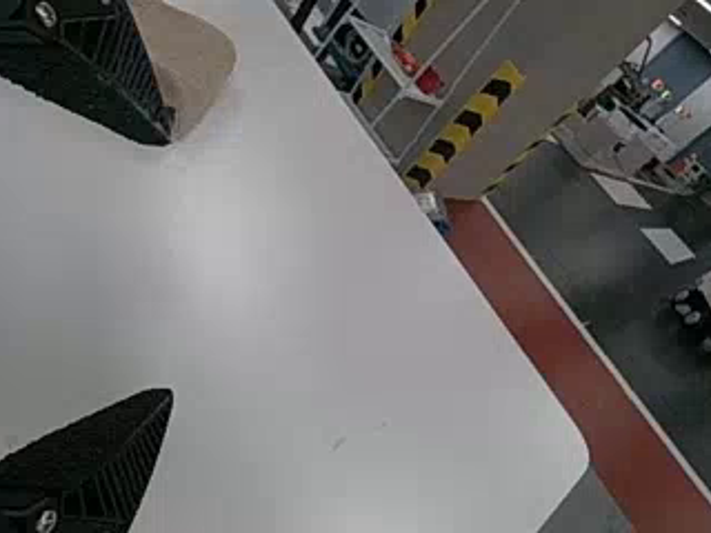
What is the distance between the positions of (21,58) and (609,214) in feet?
19.751

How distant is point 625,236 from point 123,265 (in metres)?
5.731

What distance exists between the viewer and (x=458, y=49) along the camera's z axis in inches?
89.69

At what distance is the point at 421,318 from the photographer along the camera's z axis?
0.506 meters

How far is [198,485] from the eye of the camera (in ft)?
0.906

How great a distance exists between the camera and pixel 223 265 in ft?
1.284

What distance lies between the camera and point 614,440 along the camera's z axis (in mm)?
2224

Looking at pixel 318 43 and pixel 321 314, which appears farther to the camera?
pixel 318 43

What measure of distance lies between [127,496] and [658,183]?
10783 mm

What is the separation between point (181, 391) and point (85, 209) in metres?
0.153

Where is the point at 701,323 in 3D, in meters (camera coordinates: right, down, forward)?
(3.096, 0.508, 4.239)

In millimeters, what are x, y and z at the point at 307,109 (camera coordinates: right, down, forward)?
(-64, -212, 652)

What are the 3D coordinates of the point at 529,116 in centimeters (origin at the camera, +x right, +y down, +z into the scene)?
(92.5, -79.5, 253.1)

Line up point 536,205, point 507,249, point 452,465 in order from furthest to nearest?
point 536,205 → point 507,249 → point 452,465

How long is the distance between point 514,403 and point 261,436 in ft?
0.990

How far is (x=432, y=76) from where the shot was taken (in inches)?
87.35

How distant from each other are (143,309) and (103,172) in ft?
0.421

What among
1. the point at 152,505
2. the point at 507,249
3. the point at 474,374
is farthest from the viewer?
the point at 507,249

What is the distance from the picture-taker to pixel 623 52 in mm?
2456

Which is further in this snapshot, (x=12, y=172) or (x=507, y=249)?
(x=507, y=249)

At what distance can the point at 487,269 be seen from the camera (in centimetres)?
259.2

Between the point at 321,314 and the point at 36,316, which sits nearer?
the point at 36,316

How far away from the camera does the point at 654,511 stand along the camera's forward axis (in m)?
2.039
